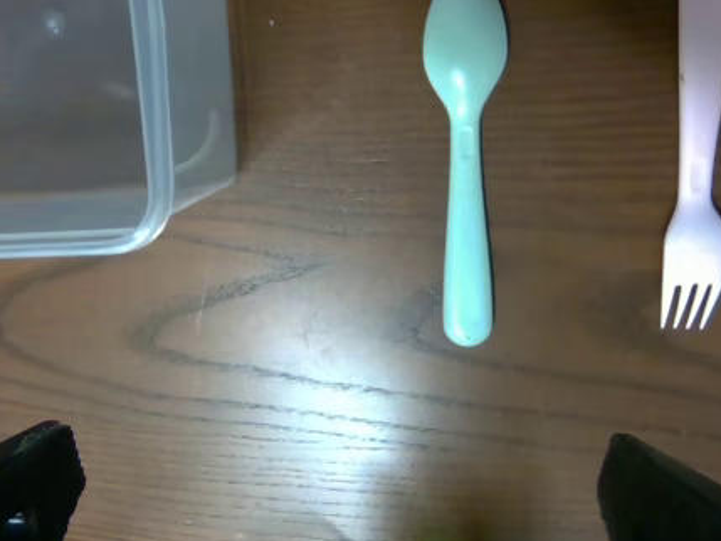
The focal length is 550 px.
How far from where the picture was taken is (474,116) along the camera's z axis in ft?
0.762

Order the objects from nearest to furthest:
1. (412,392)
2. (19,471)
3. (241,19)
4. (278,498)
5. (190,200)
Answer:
(19,471) → (190,200) → (241,19) → (412,392) → (278,498)

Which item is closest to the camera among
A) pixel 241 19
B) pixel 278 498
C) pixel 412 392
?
pixel 241 19

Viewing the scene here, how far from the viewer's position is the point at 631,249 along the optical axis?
0.242 m

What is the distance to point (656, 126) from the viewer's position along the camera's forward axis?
0.229m

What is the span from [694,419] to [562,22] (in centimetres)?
18.6

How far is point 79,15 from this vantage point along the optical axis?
0.246 metres

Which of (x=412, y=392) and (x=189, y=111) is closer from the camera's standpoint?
(x=189, y=111)

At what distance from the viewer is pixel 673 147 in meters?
0.230

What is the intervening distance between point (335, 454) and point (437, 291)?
0.104 m

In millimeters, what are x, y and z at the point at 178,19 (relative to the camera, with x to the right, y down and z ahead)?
(-82, -113, 241)

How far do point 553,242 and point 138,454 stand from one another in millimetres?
250

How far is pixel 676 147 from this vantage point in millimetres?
230

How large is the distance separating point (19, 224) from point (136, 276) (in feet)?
0.232

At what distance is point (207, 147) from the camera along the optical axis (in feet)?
0.836

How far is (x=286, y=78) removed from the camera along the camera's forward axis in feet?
0.795

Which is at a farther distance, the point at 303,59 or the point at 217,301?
the point at 217,301

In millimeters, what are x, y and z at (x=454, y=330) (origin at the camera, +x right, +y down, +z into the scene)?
(43, 28, 255)

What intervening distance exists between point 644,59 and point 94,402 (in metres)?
0.317

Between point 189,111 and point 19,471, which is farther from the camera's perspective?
point 189,111

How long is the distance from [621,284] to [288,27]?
18.5 cm

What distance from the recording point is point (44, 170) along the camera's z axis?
26.8 cm

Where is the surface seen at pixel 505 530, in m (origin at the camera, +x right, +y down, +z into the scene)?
(0.075, 0.135, 0.285)
